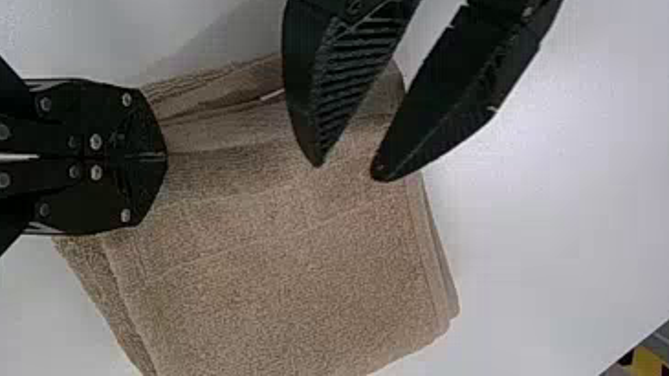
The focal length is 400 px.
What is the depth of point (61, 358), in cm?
22.7
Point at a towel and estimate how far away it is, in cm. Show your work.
Location: (275, 276)
Endpoints: (78, 274), (423, 188)
Span in the image = sqrt((423 - 78)^2 + (274 - 188)^2) = 356 px
True span: about 18.8 cm
Depth = focal length * true span / span in the image = 400 * 18.8 / 356 = 21.1 cm
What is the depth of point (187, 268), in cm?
21.5
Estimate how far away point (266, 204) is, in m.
0.211
